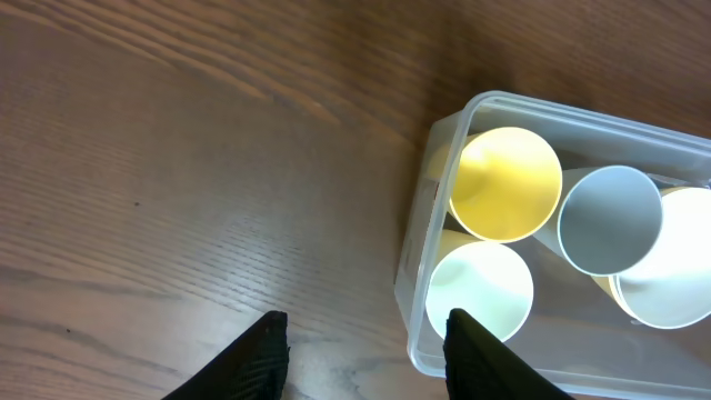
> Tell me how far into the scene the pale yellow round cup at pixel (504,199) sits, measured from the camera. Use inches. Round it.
Roughly 11 inches
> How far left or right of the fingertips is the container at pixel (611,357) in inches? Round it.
Right by 10 inches
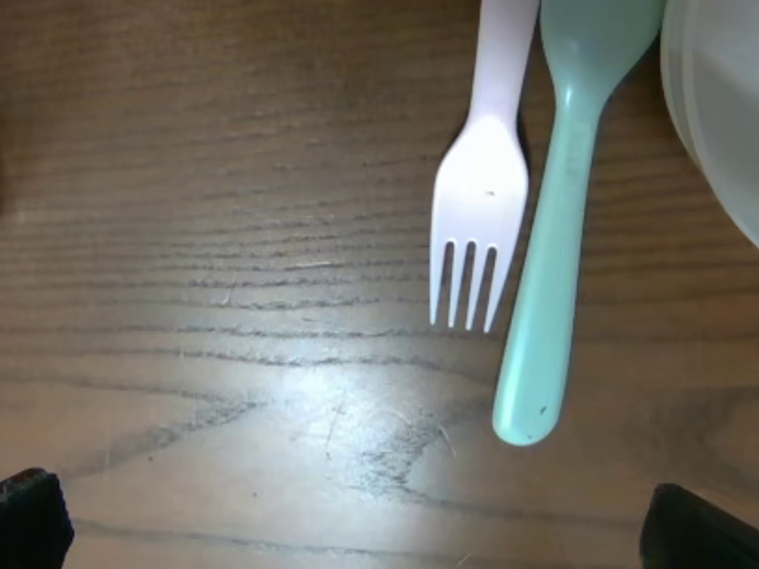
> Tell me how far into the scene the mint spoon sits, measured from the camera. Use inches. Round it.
Roughly 6 inches
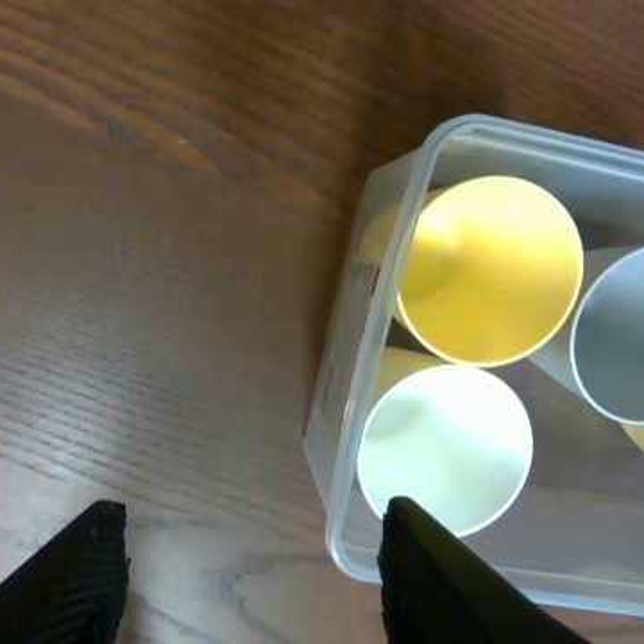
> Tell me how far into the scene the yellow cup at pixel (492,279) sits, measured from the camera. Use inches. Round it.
Roughly 11 inches
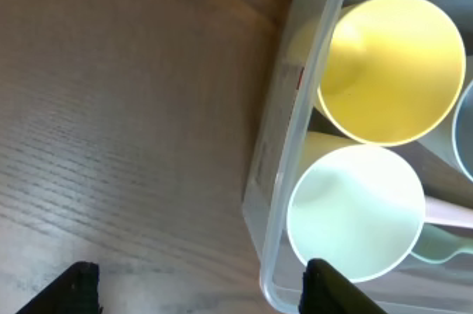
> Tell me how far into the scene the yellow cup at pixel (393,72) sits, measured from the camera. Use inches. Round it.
Roughly 11 inches
